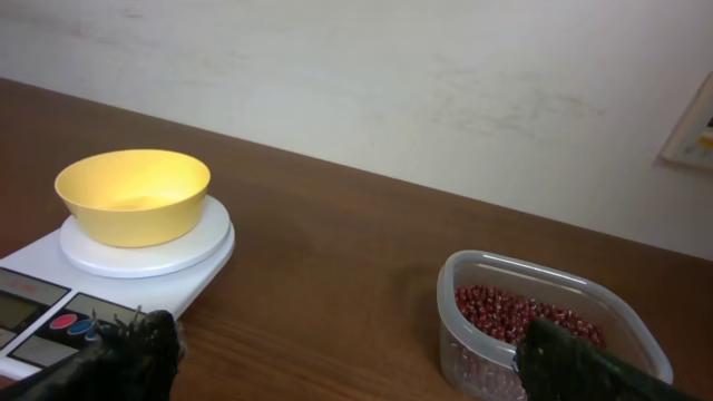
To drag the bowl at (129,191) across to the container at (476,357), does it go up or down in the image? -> Down
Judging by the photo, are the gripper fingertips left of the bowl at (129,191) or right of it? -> Right
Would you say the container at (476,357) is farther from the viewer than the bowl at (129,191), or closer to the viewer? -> Closer
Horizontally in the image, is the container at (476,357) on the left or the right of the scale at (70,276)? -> Right
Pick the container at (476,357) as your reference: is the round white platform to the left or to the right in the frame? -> Left
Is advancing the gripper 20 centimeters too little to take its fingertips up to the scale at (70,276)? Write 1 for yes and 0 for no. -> 0
